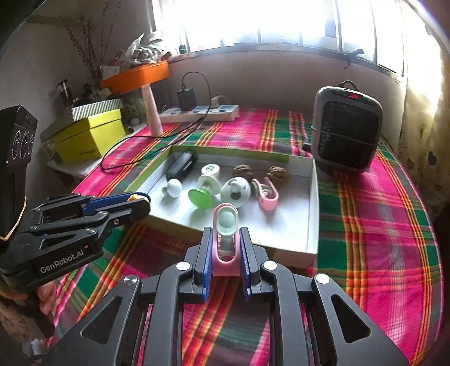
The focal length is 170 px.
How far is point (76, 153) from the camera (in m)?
0.398
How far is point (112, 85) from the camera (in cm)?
45.9
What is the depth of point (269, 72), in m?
0.460
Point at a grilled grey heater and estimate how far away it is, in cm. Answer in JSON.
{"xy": [347, 120], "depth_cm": 18.7}
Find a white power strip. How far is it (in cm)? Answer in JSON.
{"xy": [224, 113], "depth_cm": 42.1}
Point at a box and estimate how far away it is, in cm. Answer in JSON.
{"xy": [86, 140], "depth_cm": 36.4}
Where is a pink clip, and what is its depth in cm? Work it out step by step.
Position in the image: (266, 192)
Endpoints: (257, 196), (276, 190)
Size in the image = √((276 − 257)² + (196 − 190)²) = 20 px
True size ≈ 2.5 cm
Depth = focal length × true size ÷ size in the image = 170 × 2.5 ÷ 20 = 21.2 cm
